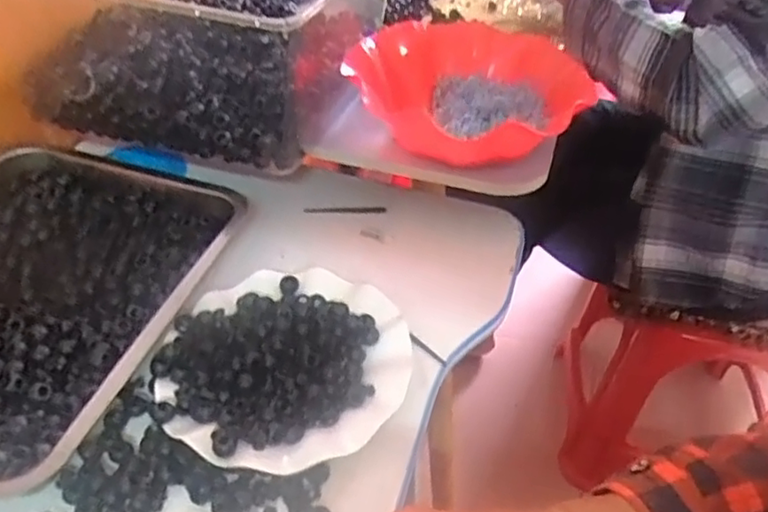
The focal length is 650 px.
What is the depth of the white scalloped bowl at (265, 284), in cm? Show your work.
Edges: (157, 374), (412, 374)
Physical size ≈ 19.6 cm
Apparent size = 412 − 157 = 255 px
Depth = focal length × physical size ÷ apparent size = 650 × 19.6 ÷ 255 = 50.0 cm
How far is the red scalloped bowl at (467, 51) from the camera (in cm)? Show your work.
Edges: (359, 94), (599, 94)
Physical size ≈ 23.2 cm
Apparent size = 599 − 359 = 240 px
Depth = focal length × physical size ÷ apparent size = 650 × 23.2 ÷ 240 = 62.8 cm
